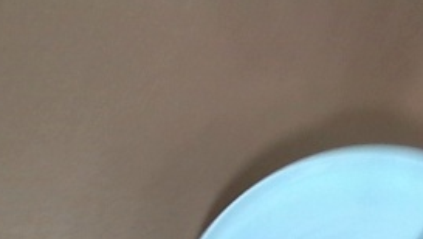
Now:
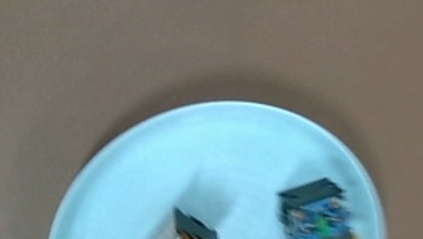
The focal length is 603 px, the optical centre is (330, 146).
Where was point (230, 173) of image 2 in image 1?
[360, 224]
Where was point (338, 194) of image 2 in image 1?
out of view
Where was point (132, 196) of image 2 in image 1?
out of view
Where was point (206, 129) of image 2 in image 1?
[335, 178]
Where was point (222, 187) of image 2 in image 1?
out of view
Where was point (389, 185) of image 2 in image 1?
out of view
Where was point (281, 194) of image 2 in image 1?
out of view
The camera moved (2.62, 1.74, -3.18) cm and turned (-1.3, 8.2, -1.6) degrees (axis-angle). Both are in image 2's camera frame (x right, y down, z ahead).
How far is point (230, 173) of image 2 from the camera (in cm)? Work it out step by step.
Same point in image 1: (360, 224)
Lens distortion: small
With the camera's turn undone = (360, 224) rotated by (1.3, -8.2, 1.6) degrees = (272, 210)
Shift in x = 272 - 230 = 42 px
Pixels from centre = 272 - 330 = -58 px
Depth = (focal length * move right - pixels from centre * move ahead) / shift = (603 * 2.62 - (-58) * (-3.18)) / 42 = (1579.86 - 184.44) / 42 = 1395.42 / 42 = 33.2 cm
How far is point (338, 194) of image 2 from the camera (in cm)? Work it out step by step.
Same point in image 1: out of view, so can't triangulate
Estimated depth: about 33.5 cm
